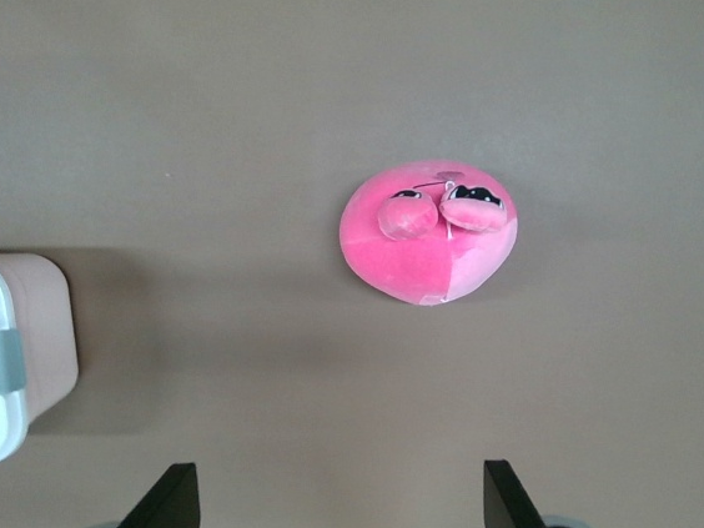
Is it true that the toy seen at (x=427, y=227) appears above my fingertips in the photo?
Yes.
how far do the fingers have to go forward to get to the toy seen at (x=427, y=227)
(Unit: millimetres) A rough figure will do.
About 268 mm.
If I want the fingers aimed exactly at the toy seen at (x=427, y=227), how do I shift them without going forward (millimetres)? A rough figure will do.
60 mm to the right, 86 mm up.
